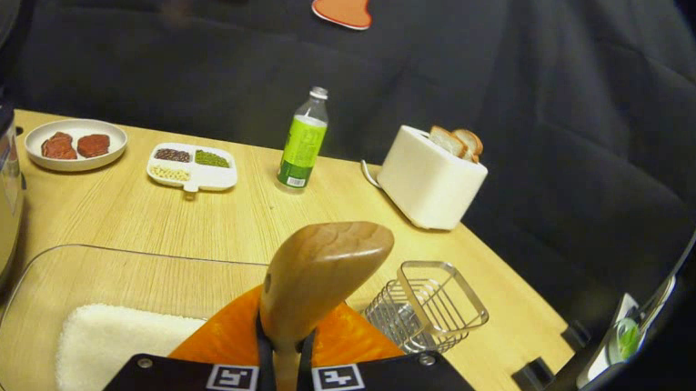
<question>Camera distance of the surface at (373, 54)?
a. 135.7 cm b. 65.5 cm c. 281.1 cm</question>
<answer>b</answer>
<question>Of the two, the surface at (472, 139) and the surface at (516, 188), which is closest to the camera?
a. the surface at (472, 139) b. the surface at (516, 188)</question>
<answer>a</answer>
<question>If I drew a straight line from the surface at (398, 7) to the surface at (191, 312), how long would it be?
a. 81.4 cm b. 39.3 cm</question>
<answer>a</answer>
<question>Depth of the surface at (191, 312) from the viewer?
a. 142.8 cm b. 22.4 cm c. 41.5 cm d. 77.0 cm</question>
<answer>b</answer>
